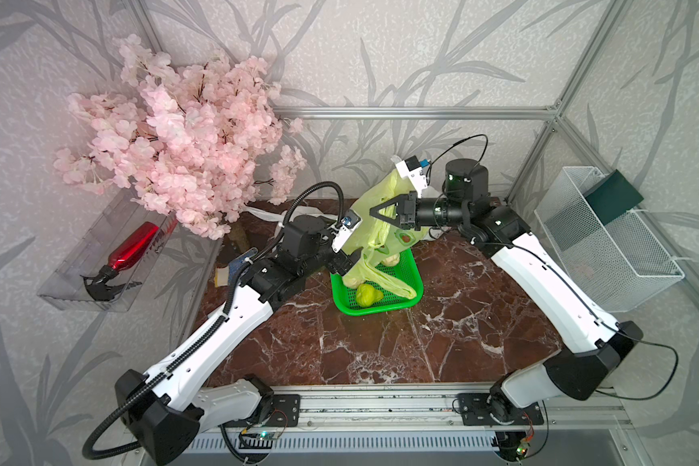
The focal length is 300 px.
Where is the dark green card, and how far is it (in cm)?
(614, 195), 74.0 cm
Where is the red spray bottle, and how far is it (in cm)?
(132, 247), 64.0 cm
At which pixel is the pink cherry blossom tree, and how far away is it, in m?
(186, 140), 0.547 m
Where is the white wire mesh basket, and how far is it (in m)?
(622, 259), 0.612 m
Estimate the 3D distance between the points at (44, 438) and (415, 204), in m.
0.810
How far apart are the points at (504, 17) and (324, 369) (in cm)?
106.5
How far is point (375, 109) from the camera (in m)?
0.974
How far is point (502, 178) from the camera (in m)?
1.199
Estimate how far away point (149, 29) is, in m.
0.769
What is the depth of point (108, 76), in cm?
68.4
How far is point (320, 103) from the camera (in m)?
0.963
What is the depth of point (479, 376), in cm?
80.7
